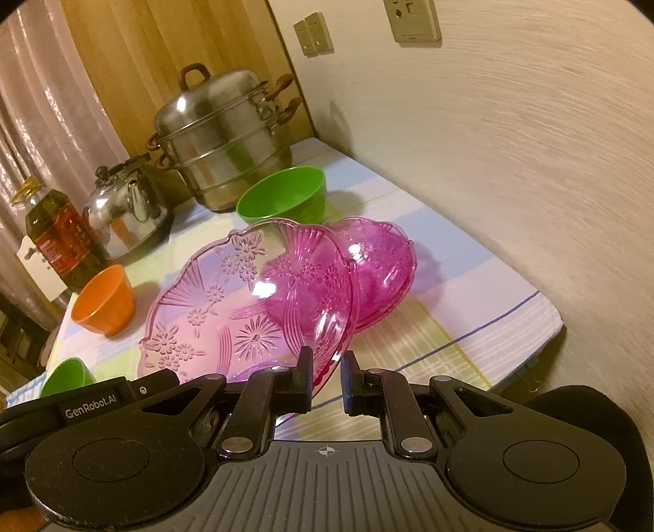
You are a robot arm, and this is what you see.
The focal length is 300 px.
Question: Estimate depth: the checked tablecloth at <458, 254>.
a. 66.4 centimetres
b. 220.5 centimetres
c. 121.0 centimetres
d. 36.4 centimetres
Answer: d

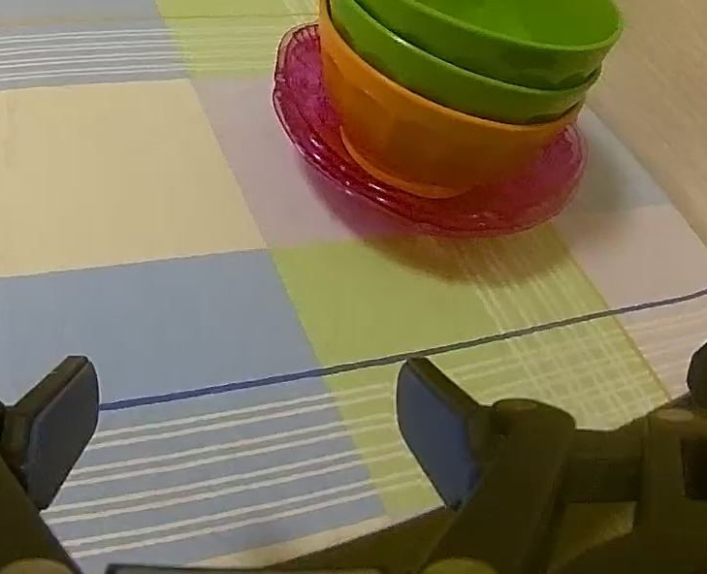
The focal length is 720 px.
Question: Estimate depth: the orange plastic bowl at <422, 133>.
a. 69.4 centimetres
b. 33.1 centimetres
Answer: b

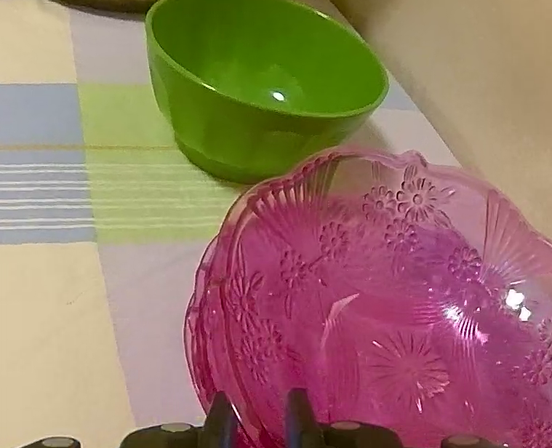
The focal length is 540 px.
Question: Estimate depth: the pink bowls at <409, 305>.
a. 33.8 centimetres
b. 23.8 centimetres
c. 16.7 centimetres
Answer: b

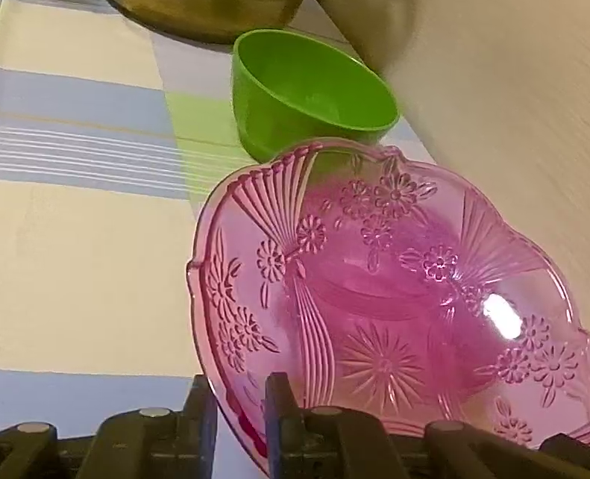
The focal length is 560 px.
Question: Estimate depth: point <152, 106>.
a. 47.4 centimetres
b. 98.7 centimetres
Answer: a

